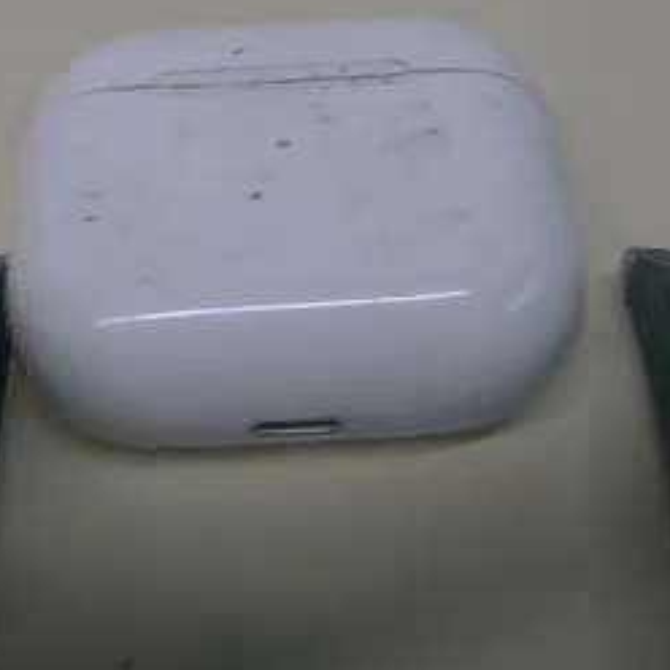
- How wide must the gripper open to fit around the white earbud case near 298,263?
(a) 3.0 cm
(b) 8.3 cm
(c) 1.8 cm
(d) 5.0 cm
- (d) 5.0 cm
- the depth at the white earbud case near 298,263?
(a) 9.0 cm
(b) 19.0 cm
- (a) 9.0 cm
